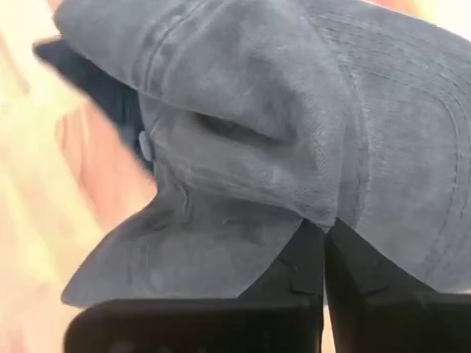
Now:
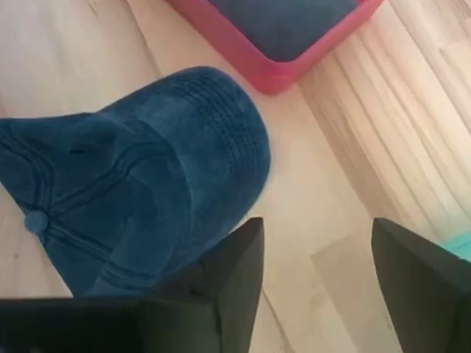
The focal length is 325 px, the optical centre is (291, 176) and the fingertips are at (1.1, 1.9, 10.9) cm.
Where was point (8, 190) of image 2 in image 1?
[106, 109]
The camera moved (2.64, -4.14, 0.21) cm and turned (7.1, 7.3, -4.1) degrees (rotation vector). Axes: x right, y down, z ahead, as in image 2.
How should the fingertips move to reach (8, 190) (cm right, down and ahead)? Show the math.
Match in image 1: (106, 109)
Lens distortion: small
Without the rotation = (106, 109) rotated by (-7.1, -7.3, 4.1) degrees = (56, 131)
Shift in y = 131 − 190 = -59 px
Pixels from centre = 131 − 176 = -45 px
Depth = (focal length × move down − pixels from centre × move ahead) ÷ shift = (325 × (-4.14) − (-45) × 0.21) ÷ (-59) = (-1345.5 − (-9.45)) ÷ (-59) = -1336.05 ÷ (-59) = 22.6 cm
Right of the camera ≈ -19.9 cm
Down from the camera ≈ 1.0 cm
From the fingertips = (right, down, depth) − fingertips = (-19.9, 1.0, 22.6) − (1.1, 1.9, 10.9) = (-21.0, -0.9, 11.7) cm
Is that point where the fingertips would close? no
